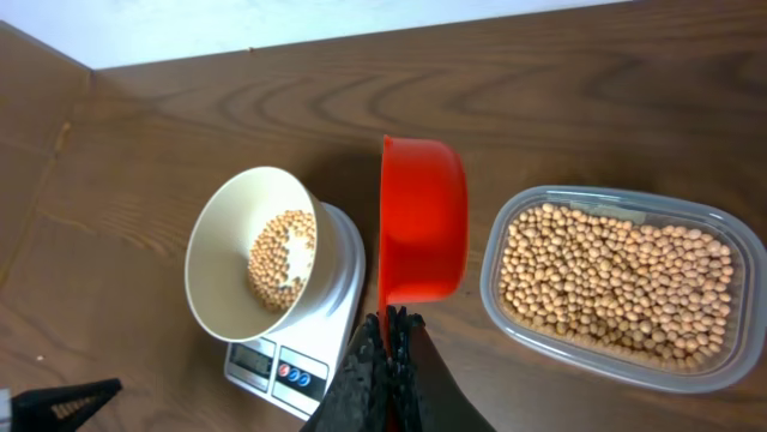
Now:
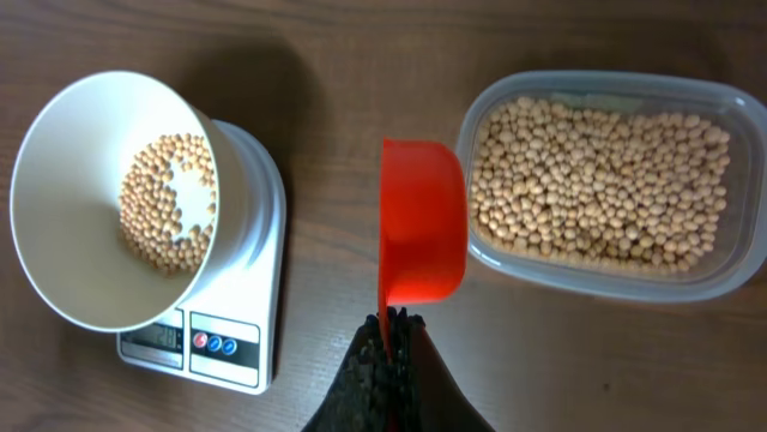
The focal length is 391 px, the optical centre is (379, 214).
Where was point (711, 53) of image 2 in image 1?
[741, 178]
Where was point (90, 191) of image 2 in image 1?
[234, 244]
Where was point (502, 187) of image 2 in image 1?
[526, 272]
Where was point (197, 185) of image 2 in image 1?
[303, 247]
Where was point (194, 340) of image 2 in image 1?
[279, 369]
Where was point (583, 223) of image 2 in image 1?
[599, 312]
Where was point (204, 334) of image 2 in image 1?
[287, 365]
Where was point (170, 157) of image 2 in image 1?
[289, 226]
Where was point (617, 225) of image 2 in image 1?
[633, 318]
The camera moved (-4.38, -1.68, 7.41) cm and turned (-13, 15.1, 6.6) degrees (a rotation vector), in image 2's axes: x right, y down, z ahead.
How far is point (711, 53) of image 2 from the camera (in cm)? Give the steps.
In image 1: (741, 178)
Lens distortion: small
Without the rotation = (741, 178) rotated by (13, -15.1, -6.6) degrees = (587, 68)
Parallax in x = 587 - 711 = -124 px
Pixels from centre = 587 - 379 = 208 px
Depth = (focal length · move right - pixels from centre · move ahead) / parallax = (391 · (-4.38) - 208 · 7.41) / (-124) = (-1712.58 - 1541.28) / (-124) = -3253.86 / (-124) = 26.2 cm
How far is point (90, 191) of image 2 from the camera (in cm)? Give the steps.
In image 1: (234, 244)
Lens distortion: small
Without the rotation = (234, 244) rotated by (13, -15.1, -6.6) degrees = (100, 178)
Parallax in y = 178 - 191 = -13 px
Pixels from centre = 178 - 214 = -36 px
Depth = (focal length · move down - pixels from centre · move ahead) / parallax = (391 · (-1.68) - (-36) · 7.41) / (-13) = (-656.88 - (-266.76)) / (-13) = -390.12 / (-13) = 30.0 cm
